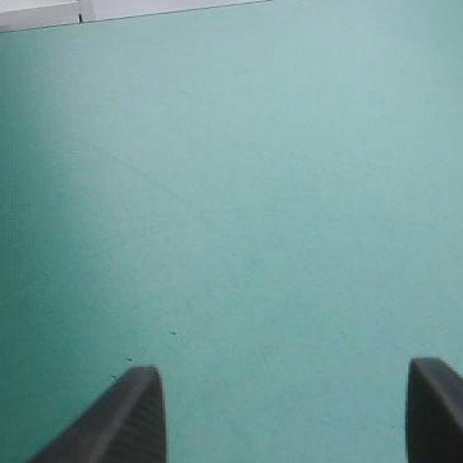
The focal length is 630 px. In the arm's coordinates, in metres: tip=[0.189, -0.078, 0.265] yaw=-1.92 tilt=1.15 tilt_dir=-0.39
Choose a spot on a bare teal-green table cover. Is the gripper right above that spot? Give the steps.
Bare teal-green table cover: pixel (274, 201)
Where the gripper would land: below the picture
Offset right in the picture ≈ 0.013 m
Offset up in the picture ≈ 0.280 m
Picture right, in the arm's axes = (cos(yaw), sin(yaw)) = (cos(-1.92), sin(-1.92)) = (-0.342, -0.940)
Picture up, in the arm's axes = (-sin(yaw), cos(yaw)) = (0.940, -0.342)
Move = offset right × picture right + offset up × picture up = 0.013 × (-0.342, -0.940) + 0.280 × (0.940, -0.342) = (0.259, -0.108) m
Goal = tip + move = (0.189, -0.078) + (0.259, -0.108) = (0.448, -0.186) m
Distance to move = √(0.259² + (-0.108)²) = 0.281 m
Lined up (within 0.02 m)? 0.281 ≥ 0.02, so no
